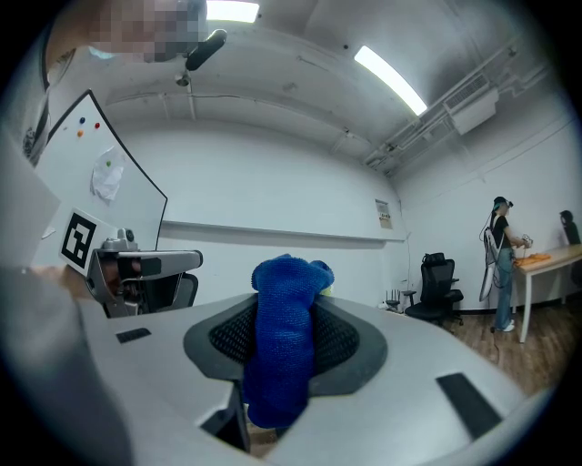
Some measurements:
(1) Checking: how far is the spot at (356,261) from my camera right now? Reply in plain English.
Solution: Around 1.98 m.
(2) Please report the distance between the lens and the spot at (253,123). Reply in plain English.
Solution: I'd say 1.80 m.
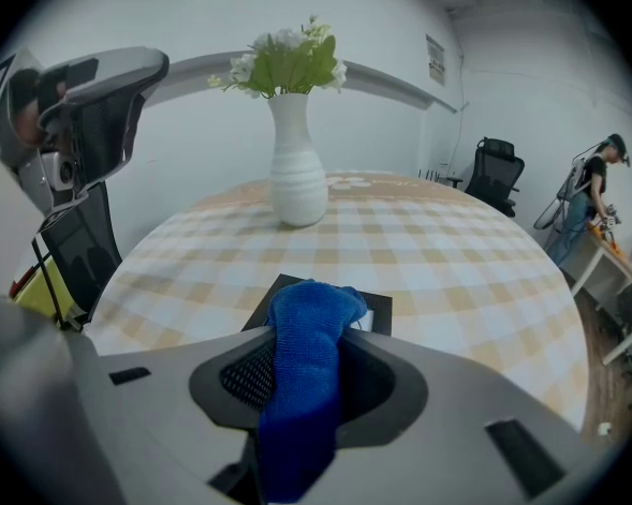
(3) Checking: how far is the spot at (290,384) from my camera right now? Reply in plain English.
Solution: Around 0.08 m.
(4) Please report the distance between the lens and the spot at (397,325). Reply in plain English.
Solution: I'd say 0.12 m.
